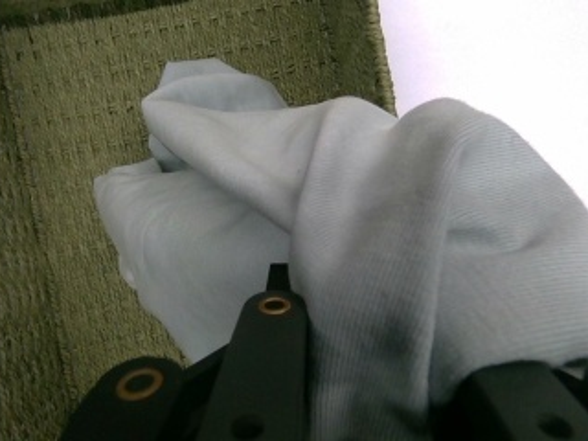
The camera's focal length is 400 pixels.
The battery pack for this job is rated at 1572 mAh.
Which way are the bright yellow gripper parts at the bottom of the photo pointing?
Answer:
The gripper parts at the bottom are black rather than bright yellow, and the clearest ones point upward into the picture.
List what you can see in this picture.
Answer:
There is a pale blue-grey cloth, an olive woven item like a basket or mat, a white surface, and parts of a gripper.
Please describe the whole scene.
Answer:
A bunched, pale blue-grey cloth fills much of the view, with folds running across it. It lies partly over an olive-coloured woven item that looks like a basket or mat, and a bright white area shows at the upper right. Parts of the gripper reach in from the bottom edge.
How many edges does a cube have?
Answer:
A cube has twelve edges.
Could you work out the distance between the surface at (487, 160) and the cloth at pixel (429, 276)?
Answer:
~2.8 cm
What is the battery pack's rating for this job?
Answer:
The battery pack is rated at 1572 mAh.
